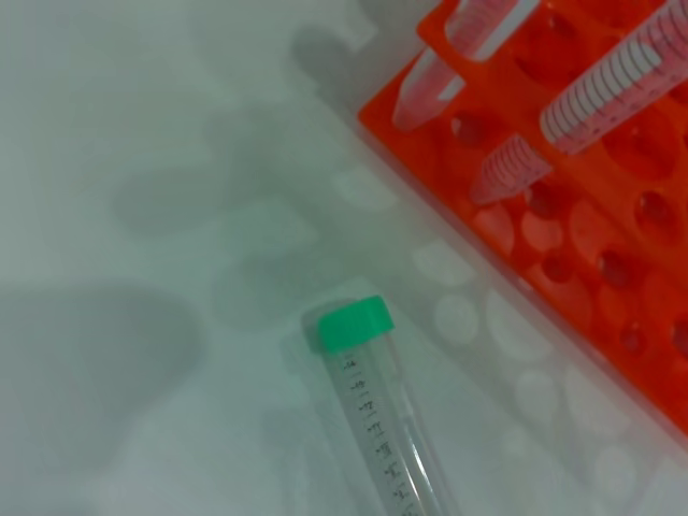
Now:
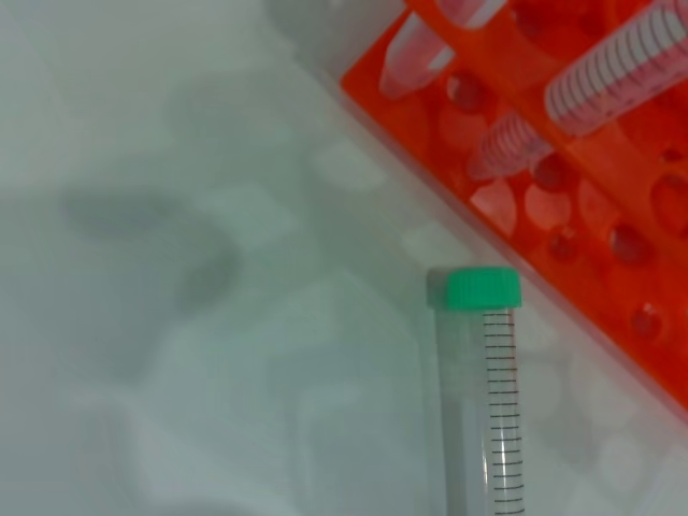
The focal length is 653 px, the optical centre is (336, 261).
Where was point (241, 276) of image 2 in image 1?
[267, 279]
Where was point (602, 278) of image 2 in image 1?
[593, 298]
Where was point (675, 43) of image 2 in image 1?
[654, 67]
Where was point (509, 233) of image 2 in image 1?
[507, 253]
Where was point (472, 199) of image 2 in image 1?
[475, 222]
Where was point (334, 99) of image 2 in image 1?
[352, 131]
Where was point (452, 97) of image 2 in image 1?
[455, 133]
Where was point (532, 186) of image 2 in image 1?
[528, 213]
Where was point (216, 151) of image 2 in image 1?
[248, 169]
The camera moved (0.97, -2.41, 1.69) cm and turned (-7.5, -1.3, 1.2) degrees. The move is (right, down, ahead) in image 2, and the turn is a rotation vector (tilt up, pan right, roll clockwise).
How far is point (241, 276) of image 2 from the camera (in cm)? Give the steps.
Match in image 1: (267, 279)
Lens distortion: small
Without the rotation = (267, 279) rotated by (7.5, 1.3, -1.2) degrees = (281, 195)
Disparity in y = 195 − 276 = -81 px
Pixels from centre = 195 − 261 = -66 px
Depth = (focal length × move down − pixels from centre × move ahead) / disparity = (653 × (-2.41) − (-66) × 1.69) / (-81) = (-1573.73 − (-111.54)) / (-81) = -1462.19 / (-81) = 18.1 cm
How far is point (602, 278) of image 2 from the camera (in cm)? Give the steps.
Match in image 1: (593, 298)
Lens distortion: small
Without the rotation = (593, 298) rotated by (7.5, 1.3, -1.2) degrees = (611, 207)
Disparity in y = 207 − 278 = -71 px
Pixels from centre = 207 − 261 = -54 px
Depth = (focal length × move down − pixels from centre × move ahead) / disparity = (653 × (-2.41) − (-54) × 1.69) / (-71) = (-1573.73 − (-91.26)) / (-71) = -1482.47 / (-71) = 20.9 cm
